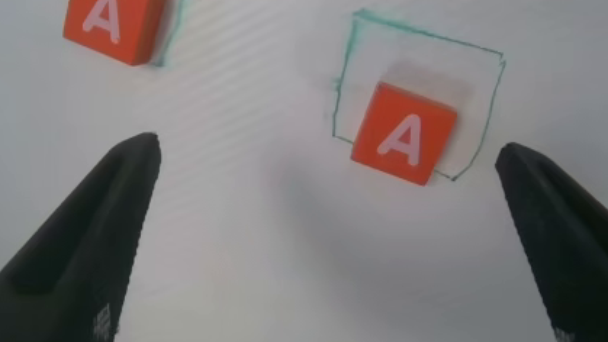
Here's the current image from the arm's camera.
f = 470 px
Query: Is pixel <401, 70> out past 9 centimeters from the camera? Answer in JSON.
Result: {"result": true}
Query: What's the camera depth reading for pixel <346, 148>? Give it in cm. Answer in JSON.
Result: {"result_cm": 19.1}
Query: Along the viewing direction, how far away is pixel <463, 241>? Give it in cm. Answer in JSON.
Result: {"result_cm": 19.6}
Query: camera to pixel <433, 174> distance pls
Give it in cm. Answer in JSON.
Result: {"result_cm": 18.9}
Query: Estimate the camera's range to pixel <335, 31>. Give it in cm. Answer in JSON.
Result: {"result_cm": 17.8}
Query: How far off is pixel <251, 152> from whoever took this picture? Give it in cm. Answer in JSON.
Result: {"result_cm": 19.7}
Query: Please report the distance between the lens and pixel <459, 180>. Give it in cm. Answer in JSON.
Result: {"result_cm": 18.8}
